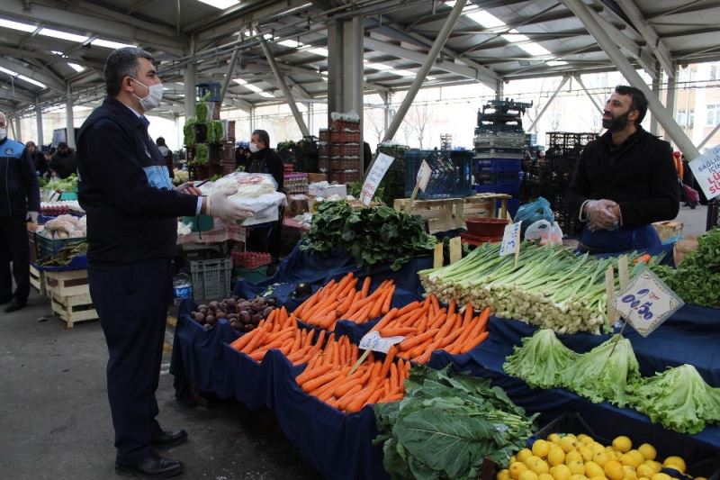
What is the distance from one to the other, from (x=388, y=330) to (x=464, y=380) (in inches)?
31.0

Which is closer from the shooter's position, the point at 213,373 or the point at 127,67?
the point at 127,67

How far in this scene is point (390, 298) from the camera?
11.3 feet

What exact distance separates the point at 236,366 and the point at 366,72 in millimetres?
17460

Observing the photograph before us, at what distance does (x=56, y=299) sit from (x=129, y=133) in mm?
3940

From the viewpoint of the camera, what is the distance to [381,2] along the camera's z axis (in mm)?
9789

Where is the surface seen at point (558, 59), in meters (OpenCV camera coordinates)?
(5.55, -5.03, 15.40)

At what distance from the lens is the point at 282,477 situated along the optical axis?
9.36ft

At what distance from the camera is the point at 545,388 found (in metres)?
2.20

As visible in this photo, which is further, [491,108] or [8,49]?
[8,49]

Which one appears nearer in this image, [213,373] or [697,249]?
[697,249]

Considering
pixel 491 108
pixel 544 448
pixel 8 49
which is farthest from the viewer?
pixel 8 49

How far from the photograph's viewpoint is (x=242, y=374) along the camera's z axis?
10.2ft

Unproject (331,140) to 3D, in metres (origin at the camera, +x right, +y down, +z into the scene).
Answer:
(-0.55, -1.93, 10.63)

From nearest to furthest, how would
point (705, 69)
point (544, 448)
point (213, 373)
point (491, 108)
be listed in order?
point (544, 448)
point (213, 373)
point (491, 108)
point (705, 69)

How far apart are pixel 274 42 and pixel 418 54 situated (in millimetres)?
4568

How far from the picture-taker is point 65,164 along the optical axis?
11758 mm

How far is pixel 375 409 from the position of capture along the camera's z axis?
7.28ft

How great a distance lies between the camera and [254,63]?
1794 centimetres

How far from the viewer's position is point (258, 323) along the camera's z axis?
361 cm

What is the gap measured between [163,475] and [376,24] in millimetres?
11635

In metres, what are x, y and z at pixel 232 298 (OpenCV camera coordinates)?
(-0.92, 0.42, 3.98)

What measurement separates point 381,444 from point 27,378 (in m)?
3.26
